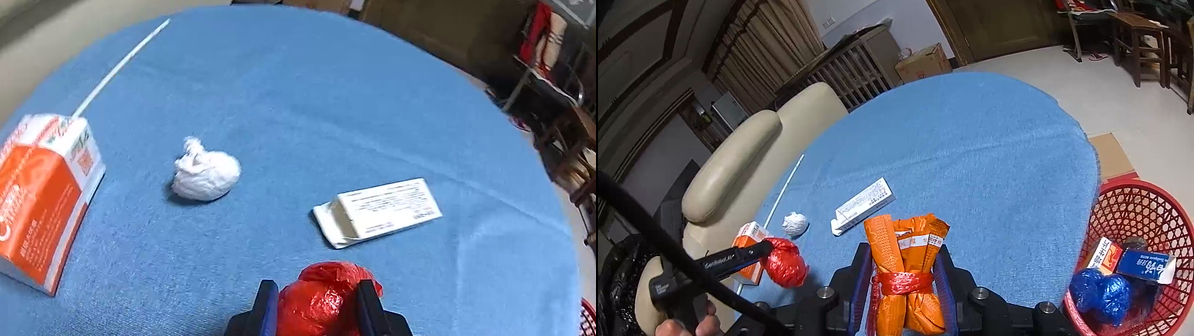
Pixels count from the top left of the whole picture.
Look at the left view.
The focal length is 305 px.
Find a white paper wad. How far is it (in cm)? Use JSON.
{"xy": [205, 176], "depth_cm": 22.8}
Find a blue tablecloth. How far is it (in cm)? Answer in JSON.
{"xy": [314, 94], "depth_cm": 36.8}
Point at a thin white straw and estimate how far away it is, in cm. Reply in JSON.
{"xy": [114, 71], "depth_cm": 32.1}
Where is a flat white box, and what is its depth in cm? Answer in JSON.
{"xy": [378, 210], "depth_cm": 25.1}
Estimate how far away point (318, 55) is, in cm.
43.5
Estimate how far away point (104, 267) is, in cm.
19.1
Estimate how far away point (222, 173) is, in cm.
23.2
